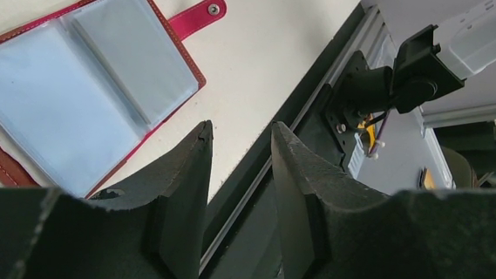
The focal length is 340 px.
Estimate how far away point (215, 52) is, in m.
0.32
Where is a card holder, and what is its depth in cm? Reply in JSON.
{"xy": [77, 85], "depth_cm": 20.9}
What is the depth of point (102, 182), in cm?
21.0
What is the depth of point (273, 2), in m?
0.42
